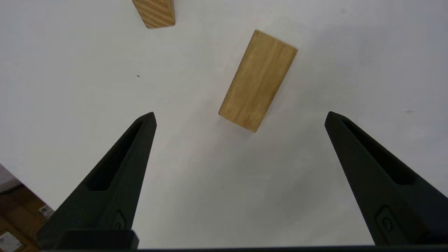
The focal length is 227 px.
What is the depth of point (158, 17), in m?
0.171
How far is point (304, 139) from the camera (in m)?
0.178
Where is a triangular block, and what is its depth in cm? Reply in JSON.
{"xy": [154, 12], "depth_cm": 16.8}
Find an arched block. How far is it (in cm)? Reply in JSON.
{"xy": [258, 80], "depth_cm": 14.5}
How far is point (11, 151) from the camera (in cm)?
24.3
